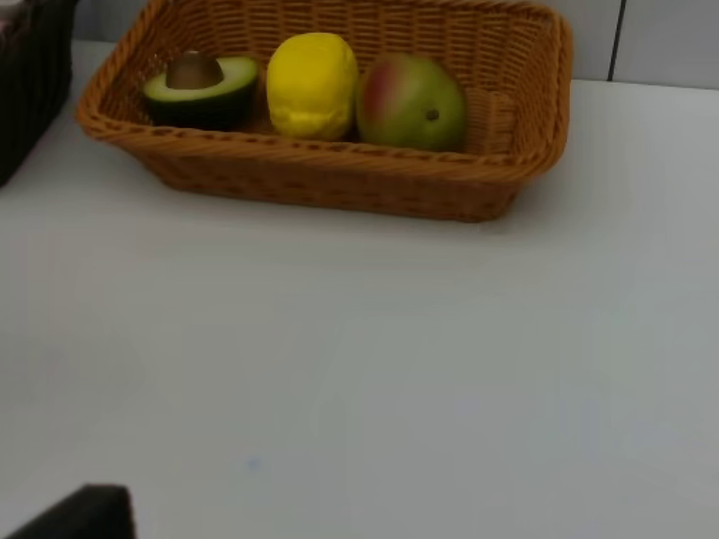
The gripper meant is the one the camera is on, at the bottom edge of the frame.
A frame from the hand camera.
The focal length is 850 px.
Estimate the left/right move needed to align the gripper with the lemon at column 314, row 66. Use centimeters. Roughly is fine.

9 cm to the left

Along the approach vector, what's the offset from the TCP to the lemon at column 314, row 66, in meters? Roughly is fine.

0.44 m

